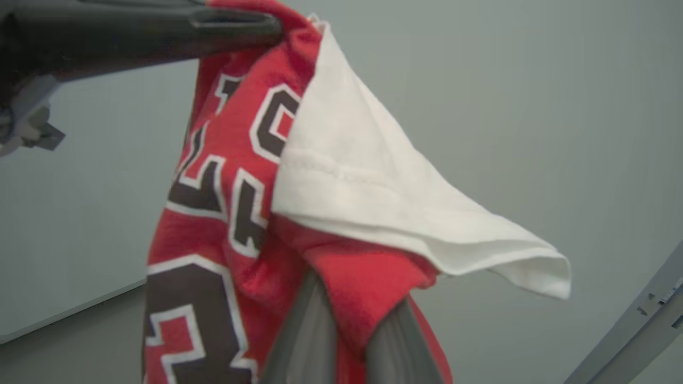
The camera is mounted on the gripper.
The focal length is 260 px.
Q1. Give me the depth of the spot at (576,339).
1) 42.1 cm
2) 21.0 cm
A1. 1) 42.1 cm

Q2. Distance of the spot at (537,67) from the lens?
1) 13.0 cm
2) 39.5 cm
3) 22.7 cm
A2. 2) 39.5 cm

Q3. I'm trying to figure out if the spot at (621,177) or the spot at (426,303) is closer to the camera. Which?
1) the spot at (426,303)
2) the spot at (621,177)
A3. 2) the spot at (621,177)

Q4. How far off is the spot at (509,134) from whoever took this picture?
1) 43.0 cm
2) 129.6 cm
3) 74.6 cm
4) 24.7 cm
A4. 1) 43.0 cm

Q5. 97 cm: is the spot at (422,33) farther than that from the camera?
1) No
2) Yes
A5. 1) No

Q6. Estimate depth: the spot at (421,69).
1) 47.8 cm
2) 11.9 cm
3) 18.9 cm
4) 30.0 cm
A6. 1) 47.8 cm

